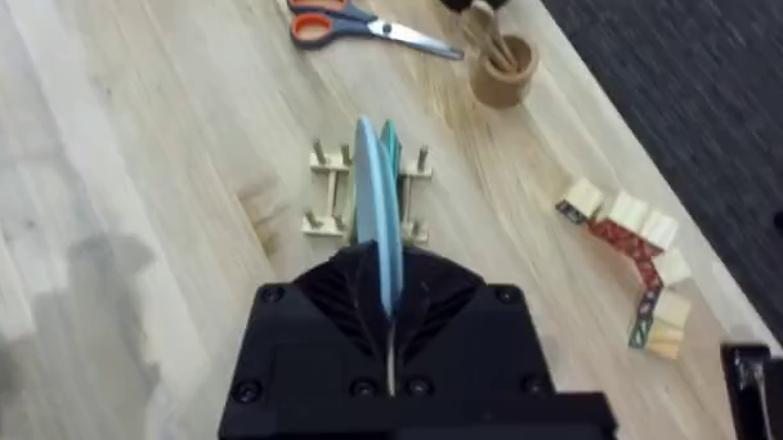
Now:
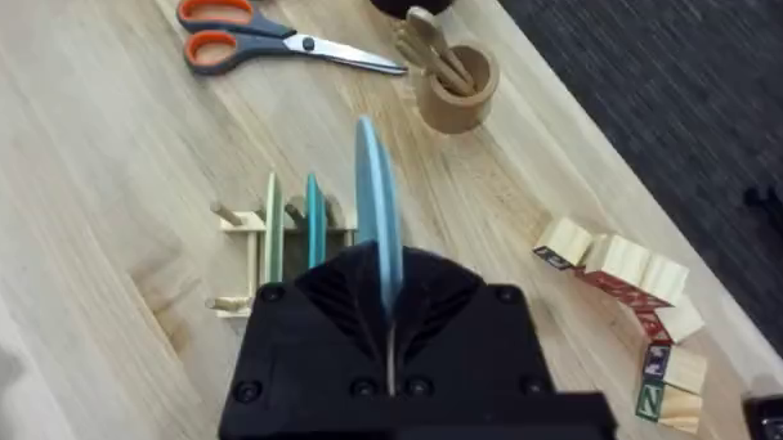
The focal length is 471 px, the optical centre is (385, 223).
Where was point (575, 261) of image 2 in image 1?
[588, 214]
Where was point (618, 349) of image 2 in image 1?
[619, 291]
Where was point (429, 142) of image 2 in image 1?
[477, 113]
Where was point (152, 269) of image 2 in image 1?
[254, 193]
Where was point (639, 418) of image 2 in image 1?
[630, 348]
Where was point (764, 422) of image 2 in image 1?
[736, 362]
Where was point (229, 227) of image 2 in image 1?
[317, 164]
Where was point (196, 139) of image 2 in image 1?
[293, 97]
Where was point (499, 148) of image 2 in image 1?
[534, 123]
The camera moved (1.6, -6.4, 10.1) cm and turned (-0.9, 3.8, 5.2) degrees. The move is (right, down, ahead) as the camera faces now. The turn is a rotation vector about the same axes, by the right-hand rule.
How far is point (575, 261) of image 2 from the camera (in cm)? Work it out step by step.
Match in image 1: (588, 214)
Lens distortion: small
Without the rotation = (588, 214) rotated by (0.9, -3.8, -5.2) degrees = (550, 190)
Disparity in y = 190 - 261 = -71 px
Pixels from centre = 190 - 223 = -33 px
Depth = (focal length · move down - pixels from centre · move ahead) / disparity = (471 · (-6.4) - (-33) · 10.1) / (-71) = (-3014.4 - (-333.3)) / (-71) = -2681.1 / (-71) = 37.8 cm
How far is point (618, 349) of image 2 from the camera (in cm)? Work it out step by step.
Match in image 1: (619, 291)
Lens distortion: small
Without the rotation = (619, 291) rotated by (0.9, -3.8, -5.2) degrees = (586, 262)
Disparity in y = 262 - 349 = -87 px
Pixels from centre = 262 - 223 = 39 px
Depth = (focal length · move down - pixels from centre · move ahead) / disparity = (471 · (-6.4) - 39 · 10.1) / (-87) = (-3014.4 - 393.9) / (-87) = -3408.3 / (-87) = 39.2 cm
